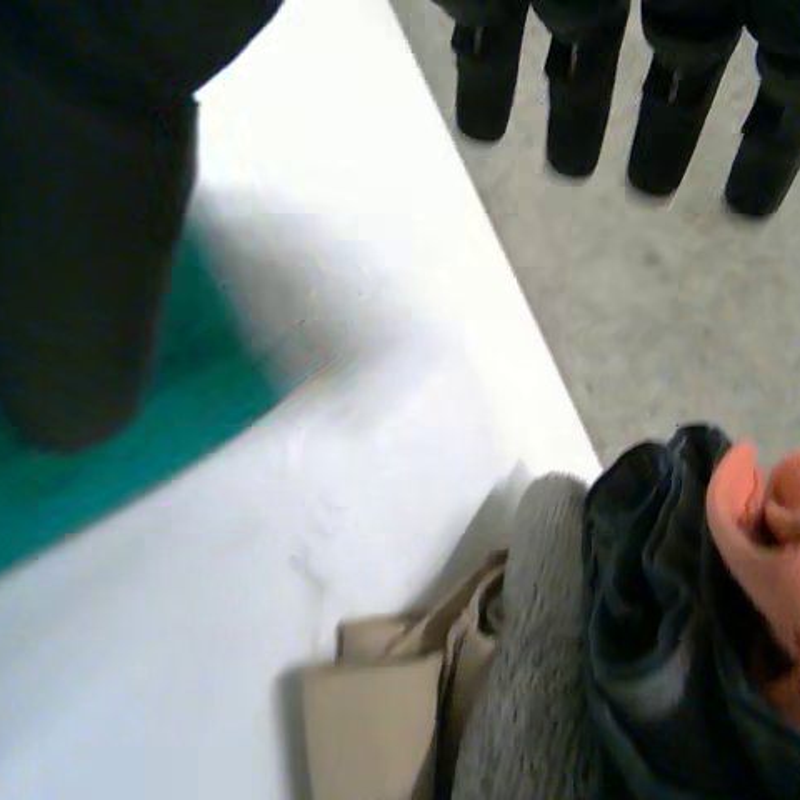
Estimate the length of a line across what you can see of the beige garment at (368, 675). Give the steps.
Actual size ≈ 5.0 cm
Edge pixels: (304, 675), (482, 675)
Size in the image = 482 − 304 = 178 px
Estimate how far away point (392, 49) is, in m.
0.471
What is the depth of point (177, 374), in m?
0.190
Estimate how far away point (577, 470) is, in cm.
51.2
